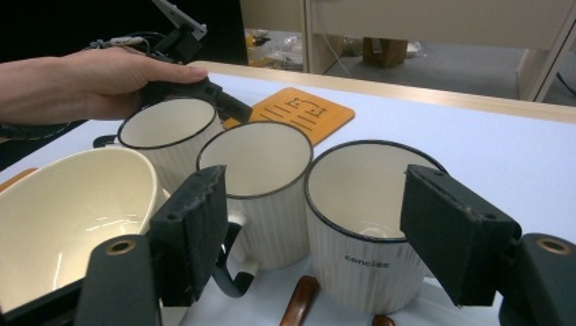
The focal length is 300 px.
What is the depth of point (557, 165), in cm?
30.6
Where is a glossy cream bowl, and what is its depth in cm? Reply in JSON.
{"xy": [88, 200], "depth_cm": 21.9}
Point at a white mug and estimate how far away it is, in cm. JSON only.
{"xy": [262, 150], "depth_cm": 26.3}
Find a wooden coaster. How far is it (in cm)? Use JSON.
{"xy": [295, 107], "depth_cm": 43.8}
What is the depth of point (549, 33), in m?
1.250
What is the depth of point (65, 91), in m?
0.255
